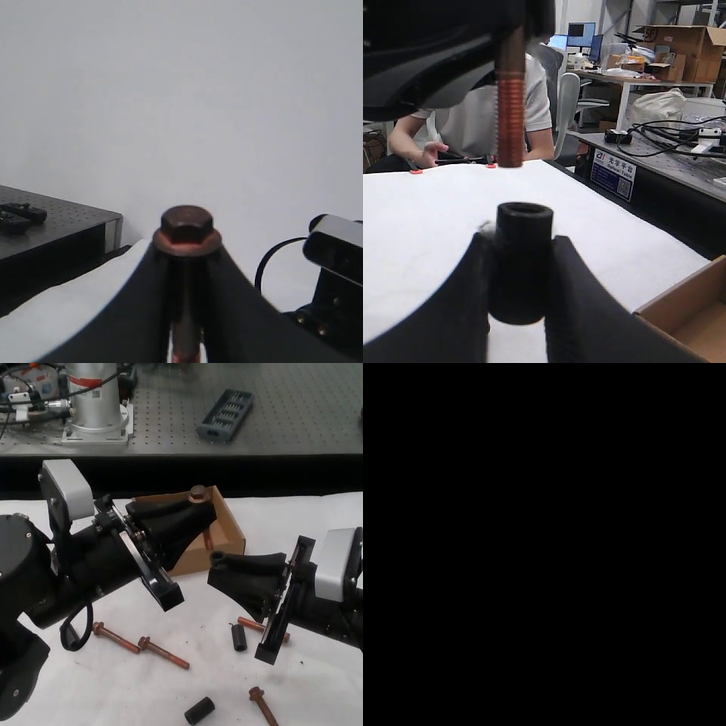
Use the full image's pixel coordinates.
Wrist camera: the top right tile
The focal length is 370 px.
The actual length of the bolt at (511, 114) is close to 3.9 cm.
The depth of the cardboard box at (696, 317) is 34.2 cm.
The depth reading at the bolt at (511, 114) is 10.8 cm.
